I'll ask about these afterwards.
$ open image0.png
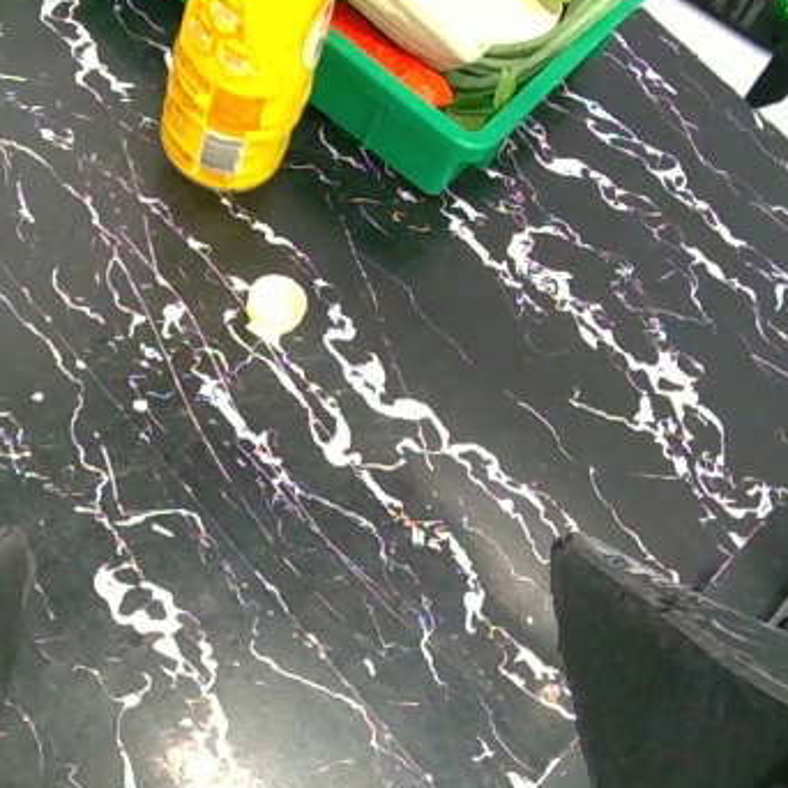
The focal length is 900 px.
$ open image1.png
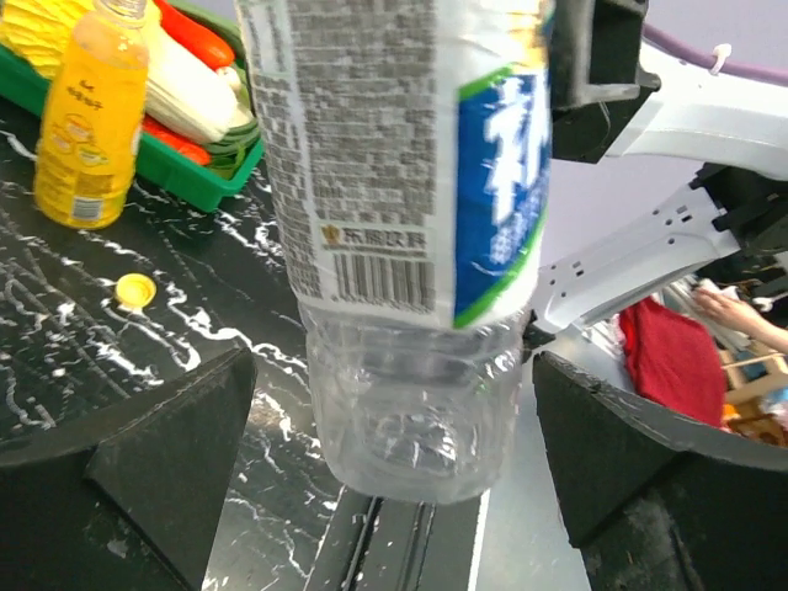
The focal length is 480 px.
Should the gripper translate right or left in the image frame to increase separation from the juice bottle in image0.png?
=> Right
